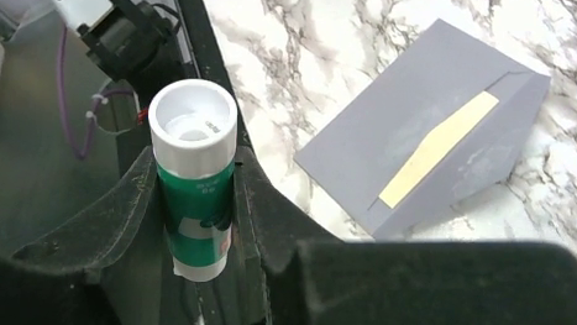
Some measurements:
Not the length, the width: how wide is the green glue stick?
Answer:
Approximately 0.7 inches
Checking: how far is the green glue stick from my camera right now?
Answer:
Approximately 4.4 inches
